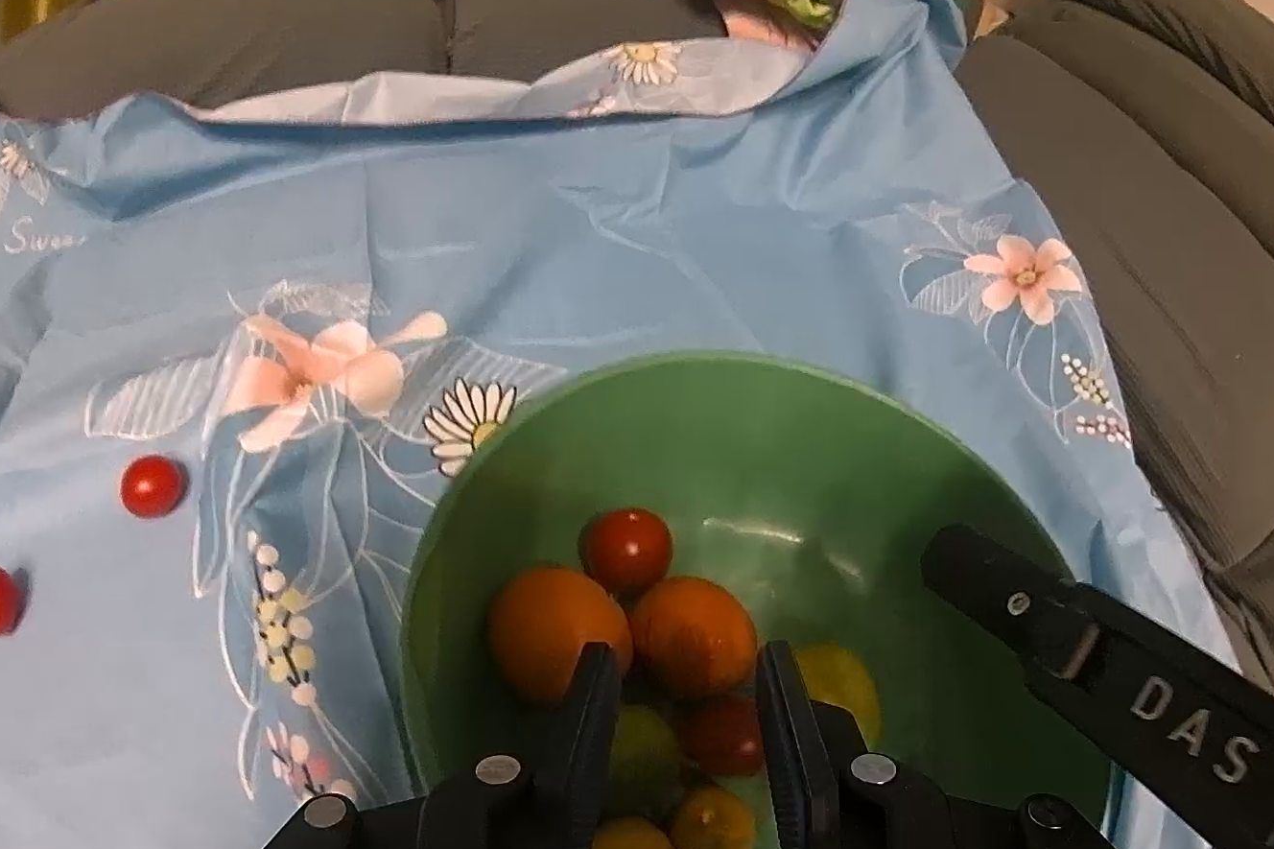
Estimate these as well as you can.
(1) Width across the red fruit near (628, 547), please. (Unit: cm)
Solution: My estimate is 3.2 centimeters.
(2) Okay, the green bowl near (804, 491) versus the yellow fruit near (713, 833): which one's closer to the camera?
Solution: Should be the yellow fruit.
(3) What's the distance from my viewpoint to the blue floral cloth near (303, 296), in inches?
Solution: The depth is 9.5 inches.
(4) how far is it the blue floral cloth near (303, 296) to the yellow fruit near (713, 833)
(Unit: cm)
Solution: Approximately 30.3 centimeters.
